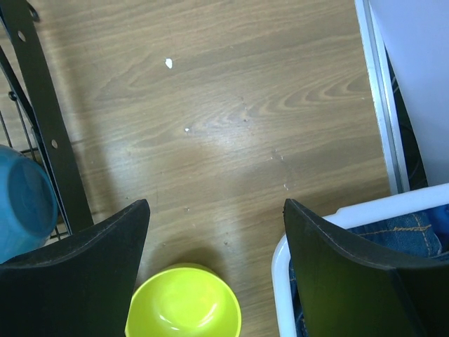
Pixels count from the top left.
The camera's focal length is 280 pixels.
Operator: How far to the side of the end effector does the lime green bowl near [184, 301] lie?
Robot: left by 1.6 inches
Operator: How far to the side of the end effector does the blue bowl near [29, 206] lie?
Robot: left by 6.1 inches
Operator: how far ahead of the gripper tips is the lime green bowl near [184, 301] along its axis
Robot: 0.2 inches
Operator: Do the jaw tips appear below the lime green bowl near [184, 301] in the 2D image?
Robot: no
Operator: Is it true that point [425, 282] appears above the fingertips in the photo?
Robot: no
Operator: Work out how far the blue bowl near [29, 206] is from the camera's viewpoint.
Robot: 8.7 inches
